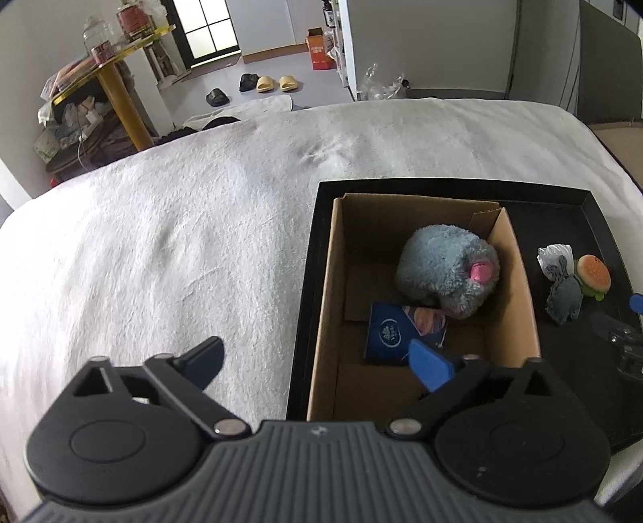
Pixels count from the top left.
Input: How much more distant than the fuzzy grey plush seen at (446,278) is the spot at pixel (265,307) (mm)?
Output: 100
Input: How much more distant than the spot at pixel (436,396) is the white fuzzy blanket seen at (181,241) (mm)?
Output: 327
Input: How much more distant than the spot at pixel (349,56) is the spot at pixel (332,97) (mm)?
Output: 239
